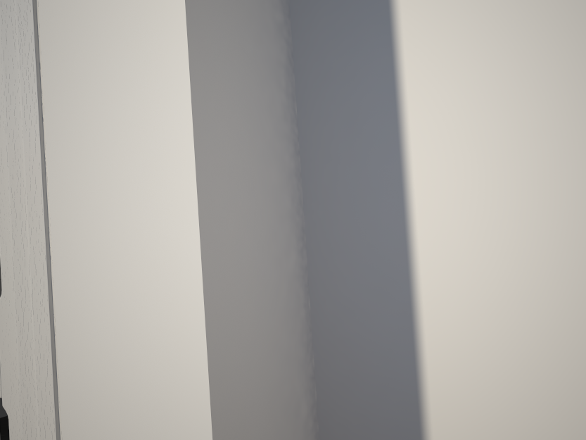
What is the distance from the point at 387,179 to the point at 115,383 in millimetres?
367

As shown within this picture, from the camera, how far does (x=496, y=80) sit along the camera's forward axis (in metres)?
0.66

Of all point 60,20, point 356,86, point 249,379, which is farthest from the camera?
point 356,86

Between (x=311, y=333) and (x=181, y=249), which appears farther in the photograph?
(x=311, y=333)

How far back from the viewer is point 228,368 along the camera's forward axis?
0.61m

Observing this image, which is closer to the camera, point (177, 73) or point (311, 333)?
point (177, 73)

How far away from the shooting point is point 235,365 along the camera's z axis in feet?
2.03

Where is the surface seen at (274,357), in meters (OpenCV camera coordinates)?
(-0.02, 0.15, 0.68)

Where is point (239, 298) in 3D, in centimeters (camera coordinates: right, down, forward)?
(-5, 8, 64)

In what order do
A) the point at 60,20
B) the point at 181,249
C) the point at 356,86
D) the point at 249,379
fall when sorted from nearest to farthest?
the point at 181,249, the point at 249,379, the point at 60,20, the point at 356,86

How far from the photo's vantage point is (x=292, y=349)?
719 mm

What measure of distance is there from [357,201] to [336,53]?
18 cm

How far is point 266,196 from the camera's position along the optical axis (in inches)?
27.5

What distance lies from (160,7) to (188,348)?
1.08ft

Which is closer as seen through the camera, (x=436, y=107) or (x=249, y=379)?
(x=249, y=379)

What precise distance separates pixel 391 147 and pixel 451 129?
0.07 m

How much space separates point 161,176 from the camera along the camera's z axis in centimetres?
61

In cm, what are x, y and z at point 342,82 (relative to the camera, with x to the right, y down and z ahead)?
(6, -16, 75)

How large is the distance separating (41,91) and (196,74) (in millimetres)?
207

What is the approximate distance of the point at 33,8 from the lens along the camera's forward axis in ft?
2.30

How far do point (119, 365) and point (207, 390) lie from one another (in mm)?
110

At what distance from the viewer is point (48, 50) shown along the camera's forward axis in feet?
2.26

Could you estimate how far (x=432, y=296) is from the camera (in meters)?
0.69
